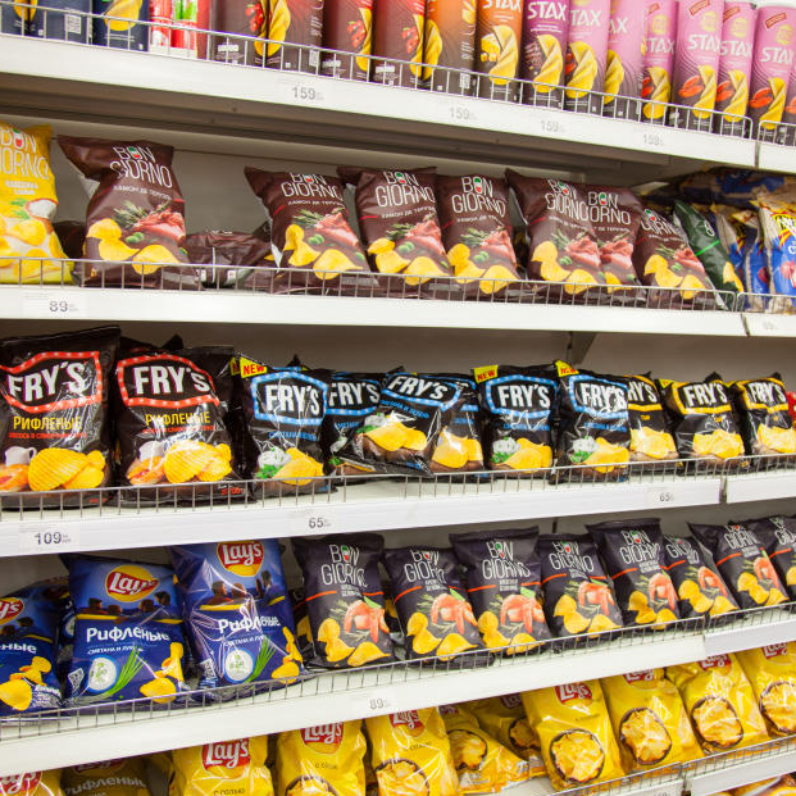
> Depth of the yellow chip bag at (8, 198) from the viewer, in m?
Roughly 1.29 m.
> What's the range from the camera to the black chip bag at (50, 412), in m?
1.33 m or so.
